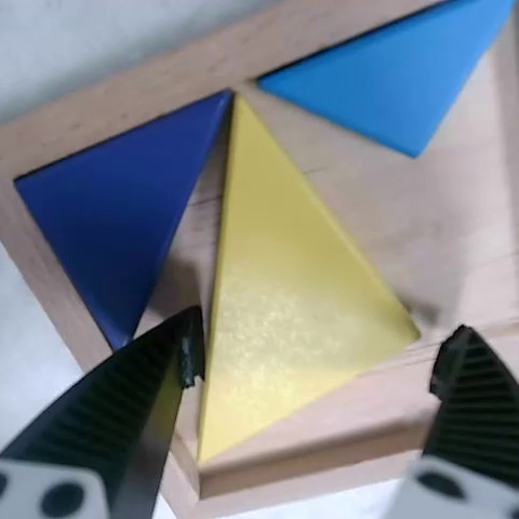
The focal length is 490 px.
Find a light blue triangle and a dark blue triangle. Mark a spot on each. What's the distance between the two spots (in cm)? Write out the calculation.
Light blue triangle: at (398, 65), depth ≈ 9.4 cm
Dark blue triangle: at (112, 217), depth ≈ 11.2 cm
Offset in the image plane ≈ 6.5 cm
Depth offset = 11.2 − 9.4 = 1.8 cm
Straight-line distance = √(offset in the image plane² + depth offset²) = √(6.5² + 1.8²) = 6.7 cm
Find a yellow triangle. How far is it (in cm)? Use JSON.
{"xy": [290, 292], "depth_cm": 11.9}
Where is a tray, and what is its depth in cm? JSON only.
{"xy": [140, 91], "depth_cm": 10.1}
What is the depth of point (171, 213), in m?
0.111
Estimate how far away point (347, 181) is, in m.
0.111
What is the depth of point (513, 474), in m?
0.077
